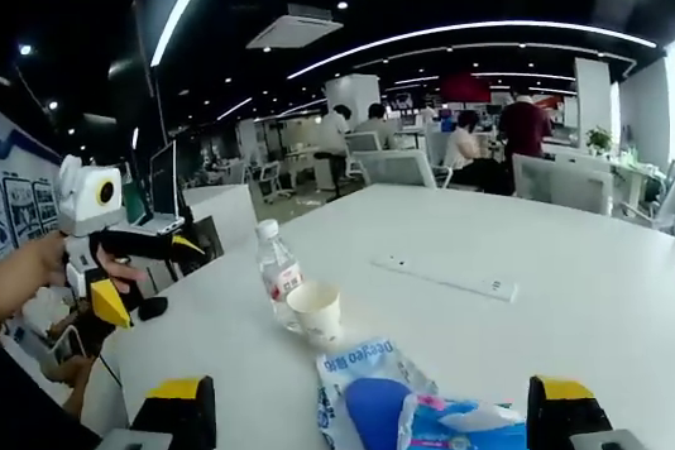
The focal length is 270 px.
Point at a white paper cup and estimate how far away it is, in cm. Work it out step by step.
Position in the image: (312, 301)
Edges: (304, 281), (337, 339)
Size in the image = √((337 − 304)² + (339 − 281)²) = 67 px
Physical size ≈ 9.5 cm
Distance from the camera = focal length × physical size / size in the image = 270 × 9.5 / 67 = 38.3 cm
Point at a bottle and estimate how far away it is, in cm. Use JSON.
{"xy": [279, 266], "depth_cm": 36.5}
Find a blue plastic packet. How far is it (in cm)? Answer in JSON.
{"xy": [456, 443], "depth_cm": 18.1}
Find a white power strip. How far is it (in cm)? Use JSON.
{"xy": [496, 288], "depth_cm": 43.6}
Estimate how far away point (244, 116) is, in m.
4.998
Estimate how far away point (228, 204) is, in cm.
189.4
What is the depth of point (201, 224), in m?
1.744
